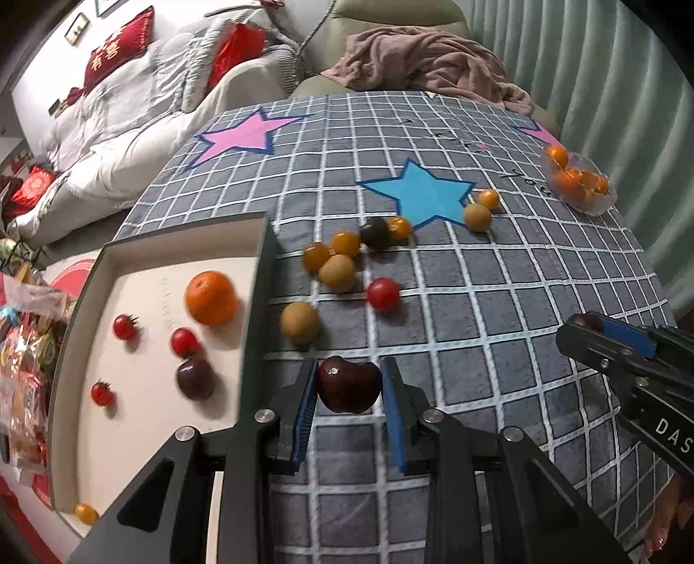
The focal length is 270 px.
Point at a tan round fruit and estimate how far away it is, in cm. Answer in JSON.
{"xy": [336, 273], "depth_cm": 17.8}
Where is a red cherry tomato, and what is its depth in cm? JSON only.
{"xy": [384, 290], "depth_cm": 17.2}
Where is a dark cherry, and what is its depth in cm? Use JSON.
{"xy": [348, 386], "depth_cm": 10.8}
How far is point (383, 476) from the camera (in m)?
0.127
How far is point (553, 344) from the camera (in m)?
0.161
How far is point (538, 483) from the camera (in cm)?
4.6
